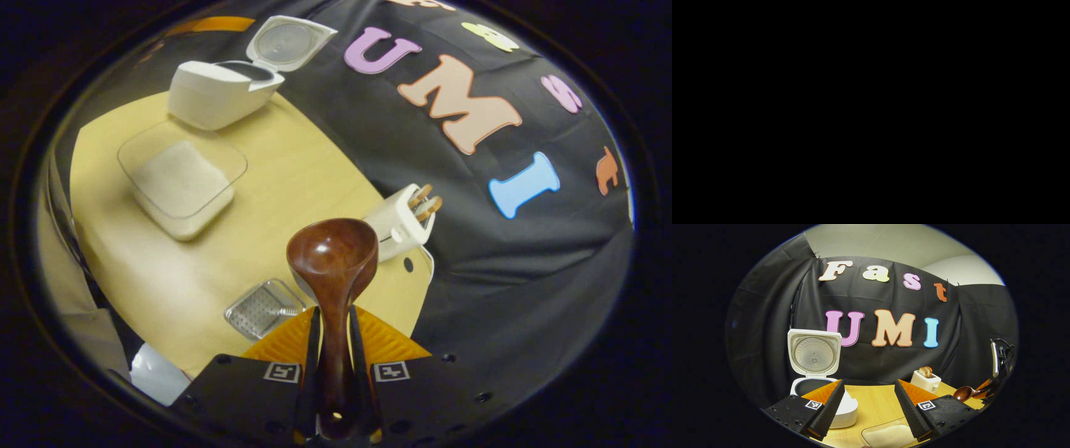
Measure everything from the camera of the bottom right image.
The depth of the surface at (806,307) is 64.8 cm.
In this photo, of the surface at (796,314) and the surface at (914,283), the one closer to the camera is the surface at (796,314).
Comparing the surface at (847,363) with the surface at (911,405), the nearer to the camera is the surface at (911,405).
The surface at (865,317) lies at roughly 71.6 cm from the camera.
